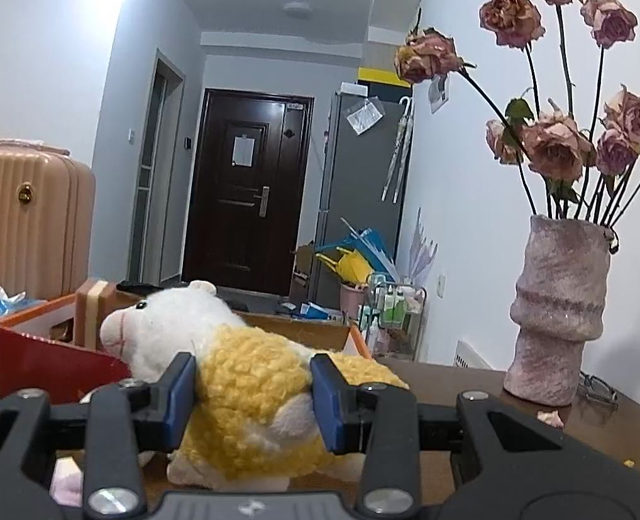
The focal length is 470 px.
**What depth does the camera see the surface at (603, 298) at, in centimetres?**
53.6

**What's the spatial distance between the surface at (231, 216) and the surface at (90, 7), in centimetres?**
275.4

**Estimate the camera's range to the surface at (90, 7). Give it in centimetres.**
253.0

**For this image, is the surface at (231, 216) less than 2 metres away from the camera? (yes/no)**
No.

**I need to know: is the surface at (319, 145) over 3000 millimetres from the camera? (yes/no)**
Yes.

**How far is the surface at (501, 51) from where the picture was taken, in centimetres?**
142.1

